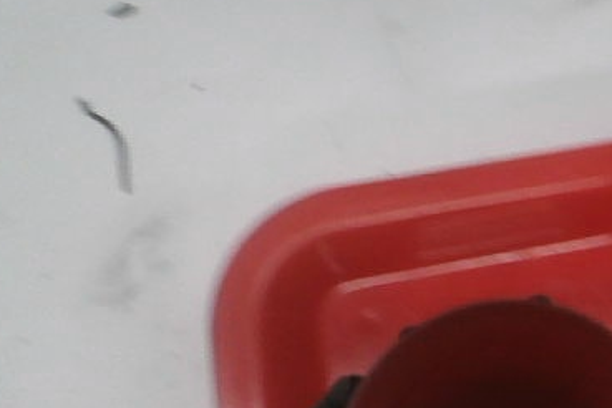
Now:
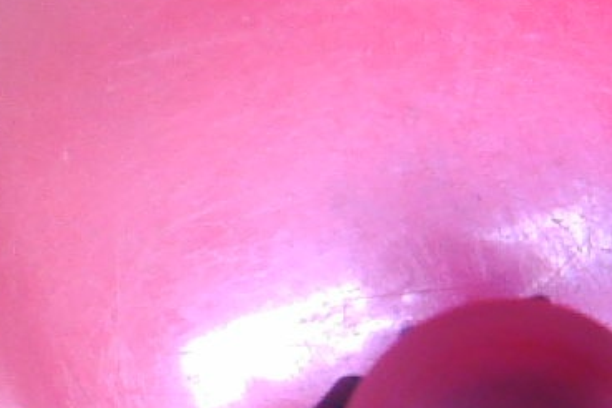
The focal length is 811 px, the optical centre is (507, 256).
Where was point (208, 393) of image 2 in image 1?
out of view
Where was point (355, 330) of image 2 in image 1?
out of view
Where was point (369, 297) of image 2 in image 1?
out of view
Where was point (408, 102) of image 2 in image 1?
out of view
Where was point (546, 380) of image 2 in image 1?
moved
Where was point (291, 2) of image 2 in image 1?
out of view
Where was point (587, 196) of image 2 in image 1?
out of view
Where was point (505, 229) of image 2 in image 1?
out of view
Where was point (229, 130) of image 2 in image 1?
out of view
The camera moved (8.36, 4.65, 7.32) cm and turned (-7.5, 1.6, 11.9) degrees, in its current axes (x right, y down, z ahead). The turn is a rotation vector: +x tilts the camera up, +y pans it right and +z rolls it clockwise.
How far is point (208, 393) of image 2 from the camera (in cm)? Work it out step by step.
Match in image 1: out of view, so can't triangulate
Depth ≈ 17.5 cm
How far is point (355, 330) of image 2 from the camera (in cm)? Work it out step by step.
Match in image 1: out of view, so can't triangulate
Depth ≈ 17.6 cm
